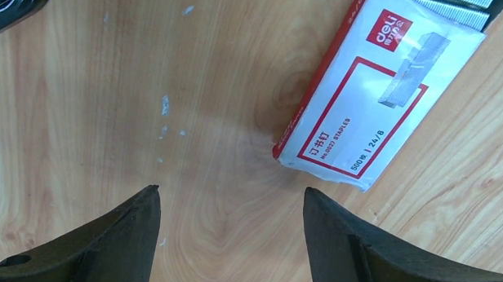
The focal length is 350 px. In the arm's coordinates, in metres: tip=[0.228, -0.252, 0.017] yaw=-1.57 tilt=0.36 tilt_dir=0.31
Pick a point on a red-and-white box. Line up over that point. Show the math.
Red-and-white box: at (402, 50)
Going straight down, the gripper lands at: (233, 180)
Gap right in the picture ≈ 0.053 m
Gap up in the picture ≈ 0.064 m
Picture right, in the arm's axes = (cos(yaw), sin(yaw)) = (cos(-1.57), sin(-1.57)) = (0.001, -1.000)
Picture up, in the arm's axes = (-sin(yaw), cos(yaw)) = (1.000, 0.001)
Move = gap right × picture right + gap up × picture up = 0.053 × (0.001, -1.000) + 0.064 × (1.000, 0.001) = (0.064, -0.053) m
Goal = tip + move = (0.228, -0.252) + (0.064, -0.053) = (0.292, -0.305) m
Distance to move = √(0.064² + (-0.053)²) = 0.083 m
Lined up already (within 0.02 m)? 0.083 ≥ 0.02, so no
